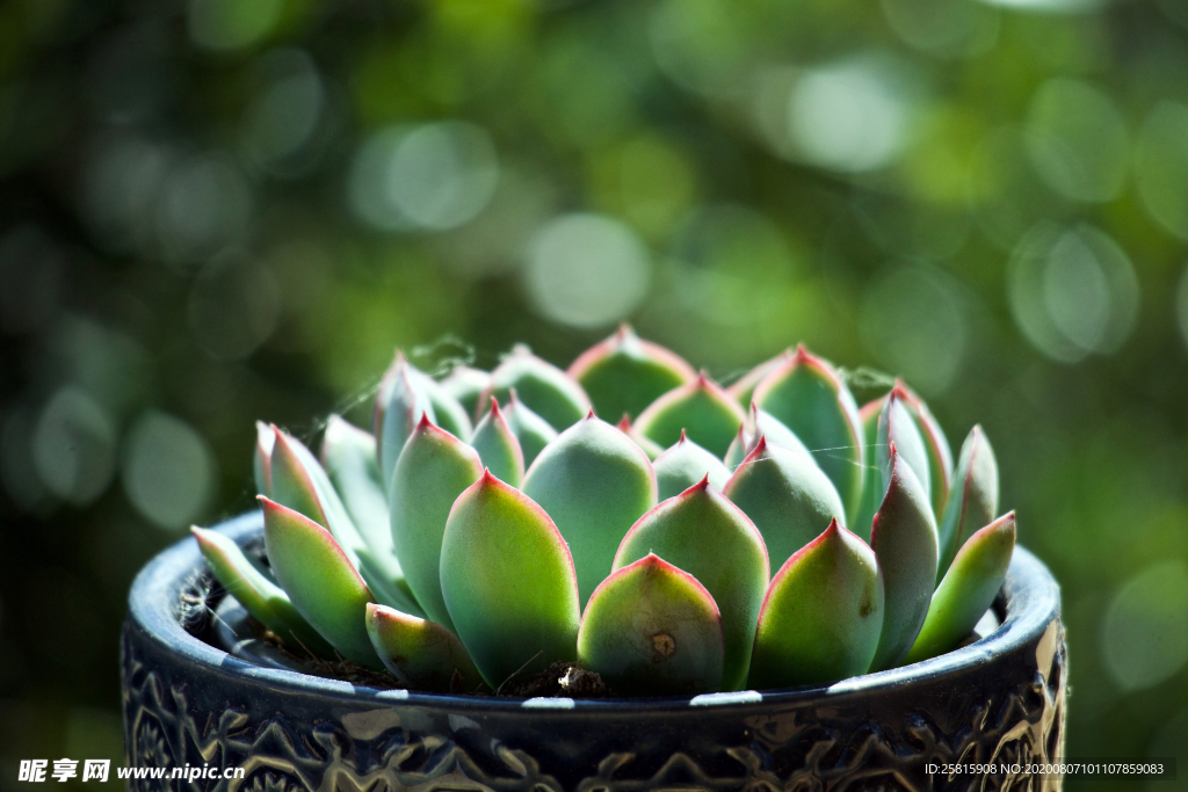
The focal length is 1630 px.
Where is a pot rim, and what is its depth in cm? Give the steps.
Pixel: (179, 640)
Edge pixels: (129, 619), (1034, 640)
Size in the image = sqrt((1034 - 129)^2 + (640 - 619)^2) = 905 px
Actual size ≈ 11.5 cm
Depth = focal length * actual size / size in the image = 1630 * 11.5 / 905 = 20.7 cm
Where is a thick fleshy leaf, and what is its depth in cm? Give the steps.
Pixel: (904, 560)
Edge pixels: (897, 451), (897, 662)
Size in the image = 662 - 451 = 211 px
Actual size ≈ 2.6 cm
Depth = focal length * actual size / size in the image = 1630 * 2.6 / 211 = 20.1 cm
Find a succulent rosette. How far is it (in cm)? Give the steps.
Pixel: (622, 529)
Edge pixels: (200, 535), (1013, 523)
Size in the image = sqrt((1013 - 200)^2 + (535 - 523)^2) = 813 px
Actual size ≈ 10.5 cm
Depth = focal length * actual size / size in the image = 1630 * 10.5 / 813 = 21.1 cm
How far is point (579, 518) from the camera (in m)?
0.208
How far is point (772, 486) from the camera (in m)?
0.205
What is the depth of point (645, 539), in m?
0.196
